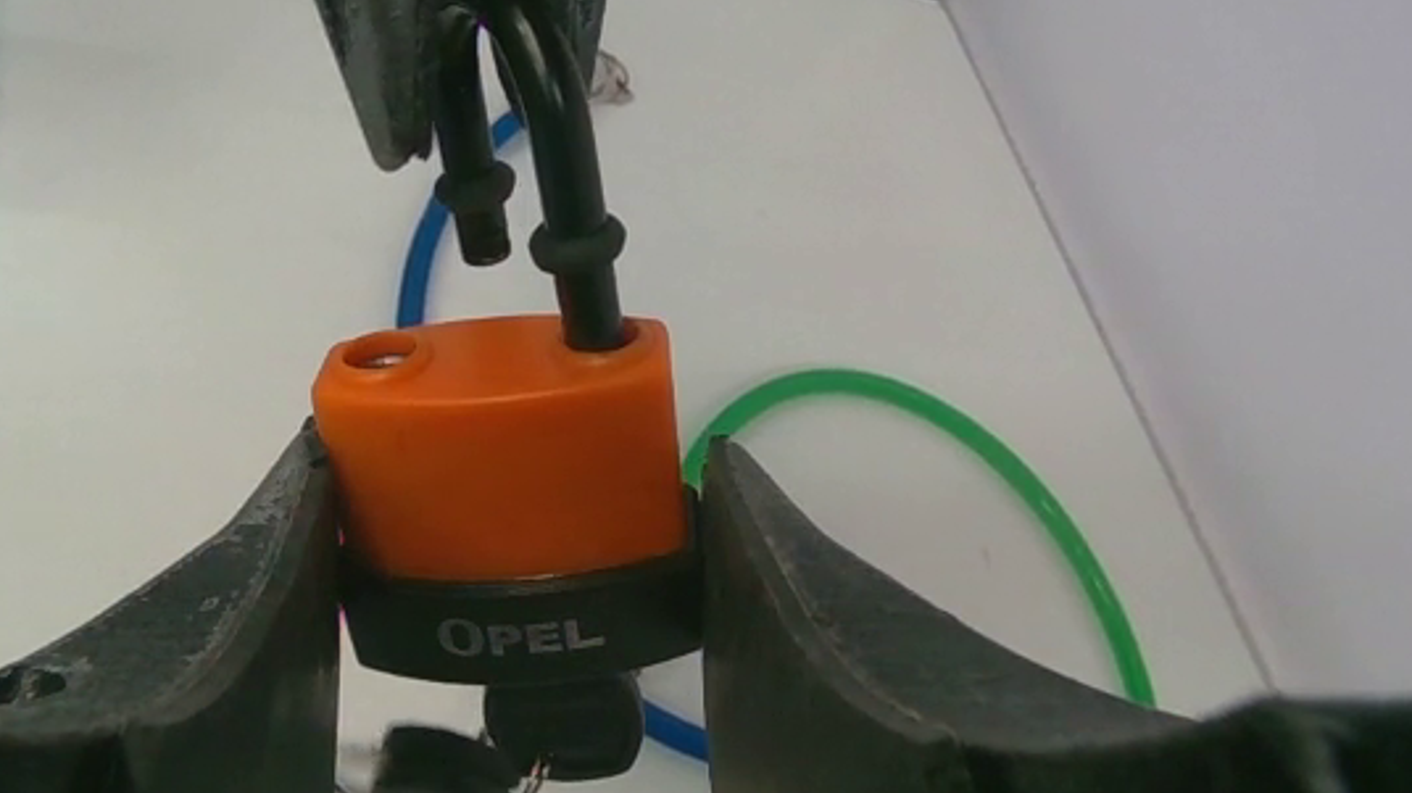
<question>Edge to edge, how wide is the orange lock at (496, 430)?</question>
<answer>3.9 centimetres, roughly.</answer>
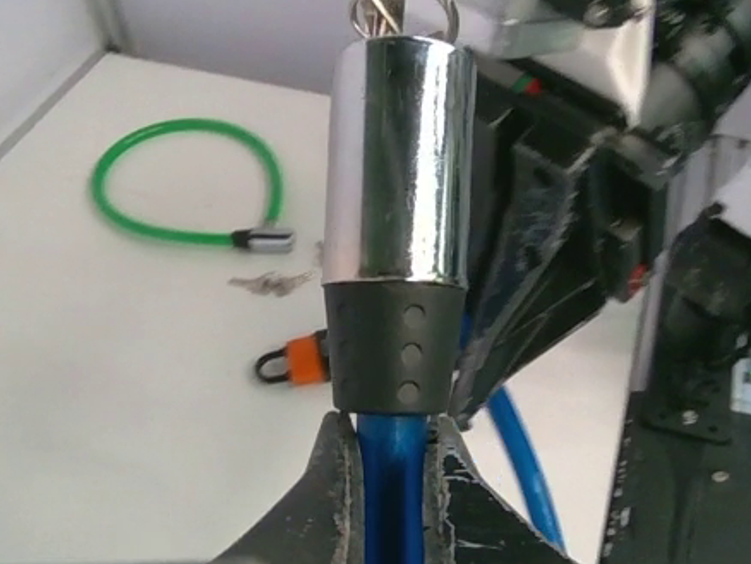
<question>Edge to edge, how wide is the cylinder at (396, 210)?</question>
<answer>2.2 centimetres, roughly.</answer>
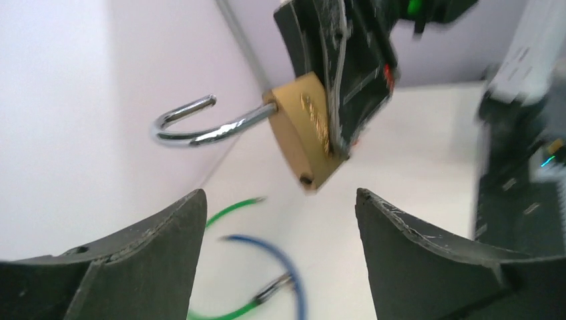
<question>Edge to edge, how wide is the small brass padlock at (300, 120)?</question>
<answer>3.5 centimetres, roughly.</answer>
